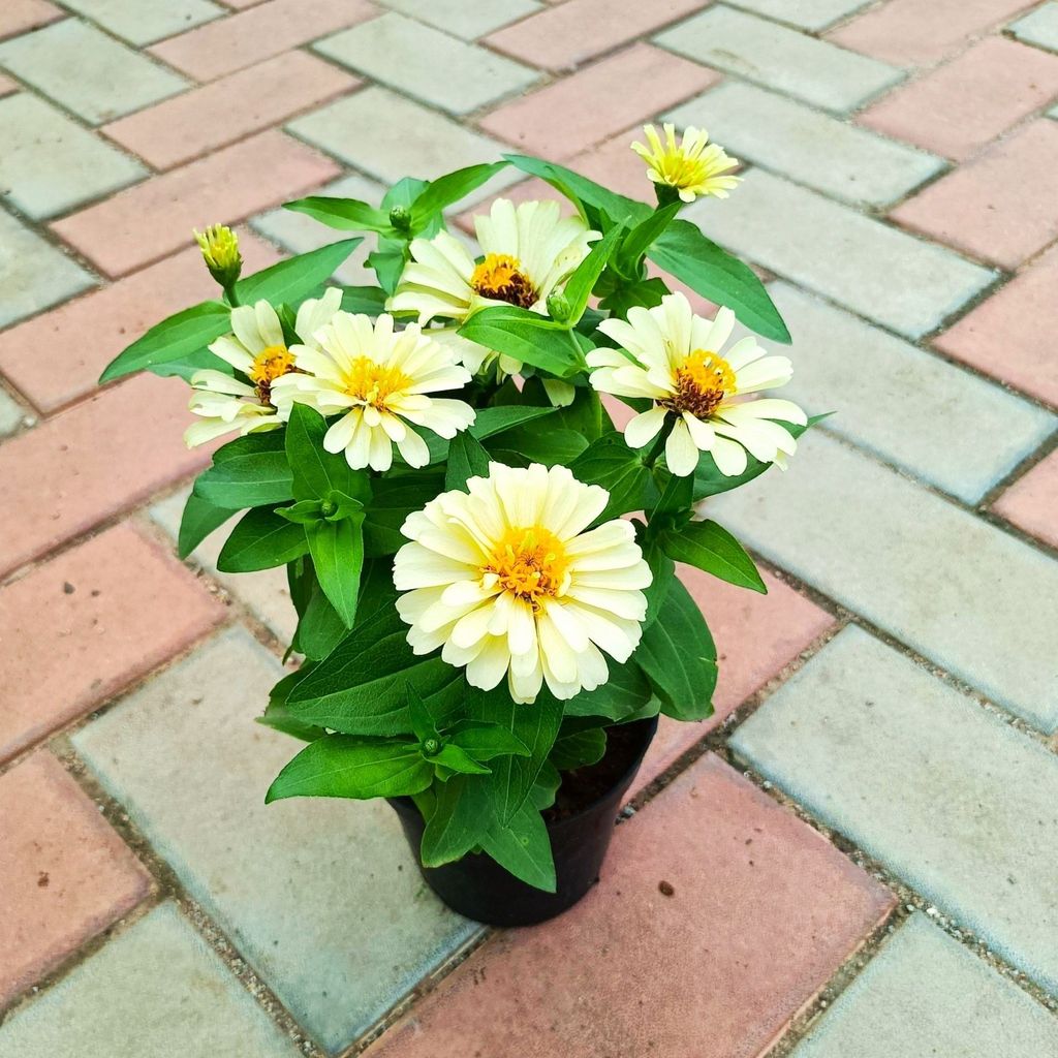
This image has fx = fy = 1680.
how far away is the pink paver brick @ (193,201) from the gray paver brick @ (275,853)
Round it.
51 cm
Estimate how far the nursery pot @ (567,847) lies from the white zinnia flower @ (523,581) in the physical scene. Round it.
20 cm
The pink paver brick @ (193,201) — depth? Round it.
112 cm
Which is more close to camera, the gray paver brick @ (275,853) or the white zinnia flower @ (523,581)?
the white zinnia flower
Which is further into the scene, the spot at (876,512) or the nursery pot @ (567,847)?
the spot at (876,512)
So how far away from us is the spot at (121,239) in this picture? Round it.
109 cm
Please verify whether the lens is less than 60 cm from the spot at (39,410).
no
distance from camera to the spot at (682,861)? Round it.
78 cm
